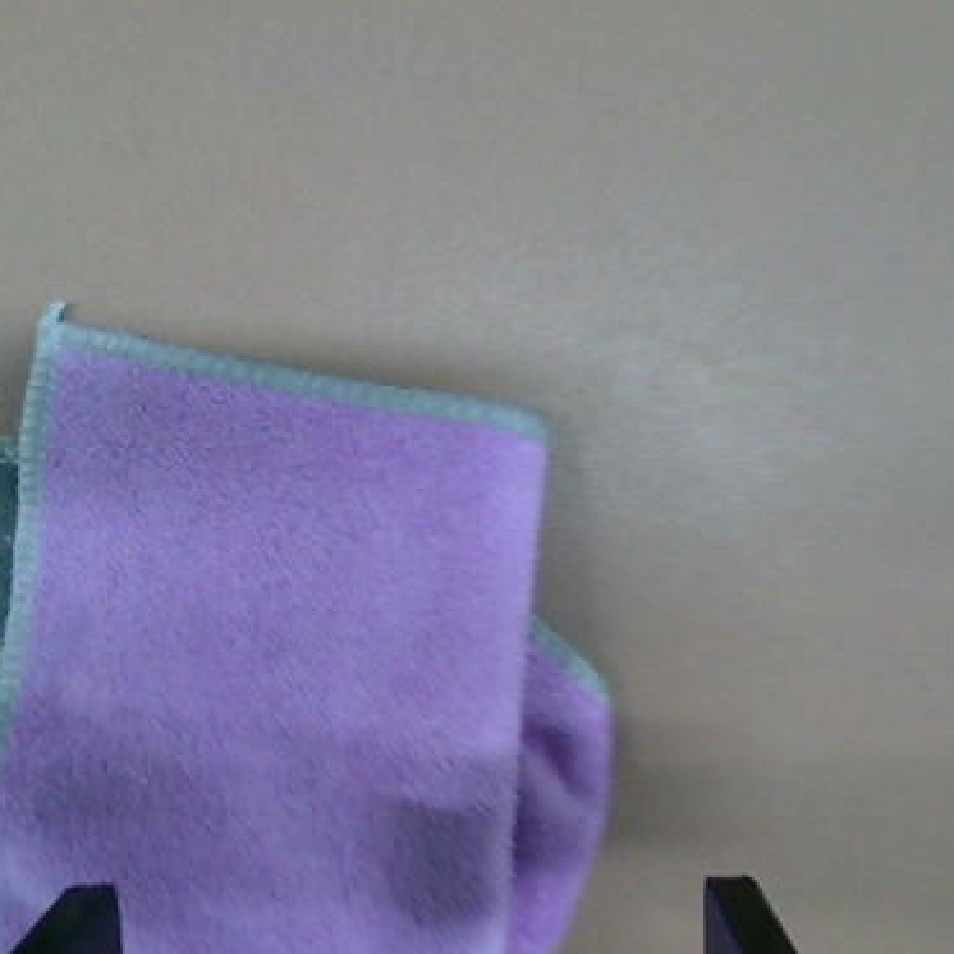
Sideways and up-down adjustment to point the claw at the towel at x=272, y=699?

Move the gripper 31mm left and 22mm up.

how far away is the towel from the camera in this shot

The camera is 199mm from the towel.

